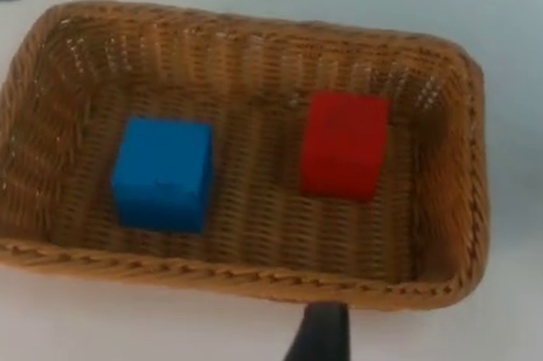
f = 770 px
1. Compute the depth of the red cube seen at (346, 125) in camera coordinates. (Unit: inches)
18.6 in
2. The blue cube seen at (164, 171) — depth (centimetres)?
44.5 cm
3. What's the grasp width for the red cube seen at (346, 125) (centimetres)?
4.9 cm
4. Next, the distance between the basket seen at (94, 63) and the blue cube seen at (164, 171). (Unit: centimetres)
12.8 cm
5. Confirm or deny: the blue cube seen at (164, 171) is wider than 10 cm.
No
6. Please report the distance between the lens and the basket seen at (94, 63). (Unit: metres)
0.530 m
